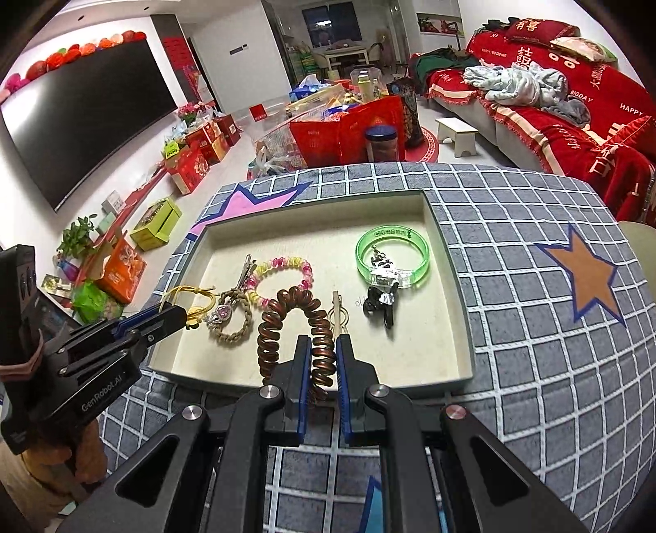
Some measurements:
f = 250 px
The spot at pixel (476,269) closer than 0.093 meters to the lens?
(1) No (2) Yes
1
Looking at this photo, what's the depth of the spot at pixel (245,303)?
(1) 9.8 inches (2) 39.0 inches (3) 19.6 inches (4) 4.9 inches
1
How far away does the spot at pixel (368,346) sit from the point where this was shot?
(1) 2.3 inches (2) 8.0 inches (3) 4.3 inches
2
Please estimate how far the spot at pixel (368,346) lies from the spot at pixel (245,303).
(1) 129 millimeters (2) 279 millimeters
1
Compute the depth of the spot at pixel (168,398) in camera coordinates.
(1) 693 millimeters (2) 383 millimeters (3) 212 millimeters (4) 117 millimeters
3
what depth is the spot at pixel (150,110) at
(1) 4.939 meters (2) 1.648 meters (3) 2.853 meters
2
